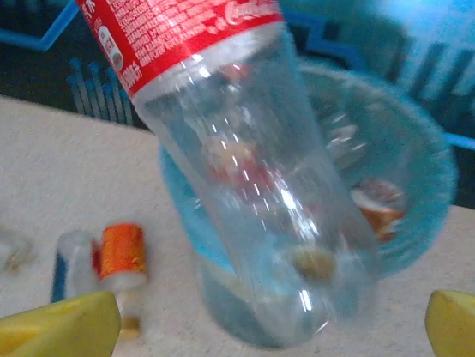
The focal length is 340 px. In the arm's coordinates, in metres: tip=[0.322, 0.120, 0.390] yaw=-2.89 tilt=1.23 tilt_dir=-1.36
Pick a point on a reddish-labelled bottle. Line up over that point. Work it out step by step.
Reddish-labelled bottle: at (216, 86)
Spot straight below the gripper: below the picture
Gap right in the picture ≈ -0.022 m
Gap up in the picture ≈ 0.057 m
Picture right, in the arm's axes = (cos(yaw), sin(yaw)) = (cos(-2.89), sin(-2.89)) = (-0.969, -0.249)
Picture up, in the arm's axes = (-sin(yaw), cos(yaw)) = (0.249, -0.969)
Move = gap right · picture right + gap up · picture up = -0.022 · (-0.969, -0.249) + 0.057 · (0.249, -0.969) = (0.036, -0.050) m
Goal = tip + move = (0.322, 0.120) + (0.036, -0.050) = (0.358, 0.070) m
Distance to move = √(0.036² + (-0.050)²) = 0.062 m
Lined up already (within 0.02 m)? 0.062 ≥ 0.02, so no
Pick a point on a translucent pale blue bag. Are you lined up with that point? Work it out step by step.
Translucent pale blue bag: at (433, 176)
Spot straight below the gripper: below the picture
Gap right in the picture ≈ 0.161 m
Gap up in the picture ≈ 0.174 m
Picture right, in the arm's axes = (cos(yaw), sin(yaw)) = (cos(-2.89), sin(-2.89)) = (-0.969, -0.249)
Picture up, in the arm's axes = (-sin(yaw), cos(yaw)) = (0.249, -0.969)
Move = gap right · picture right + gap up · picture up = 0.161 · (-0.969, -0.249) + 0.174 · (0.249, -0.969) = (-0.113, -0.209) m
Goal = tip + move = (0.322, 0.120) + (-0.113, -0.209) = (0.209, -0.089) m
Distance to move = √((-0.113)² + (-0.209)²) = 0.238 m
Lined up (within 0.02 m)? 0.238 ≥ 0.02, so no
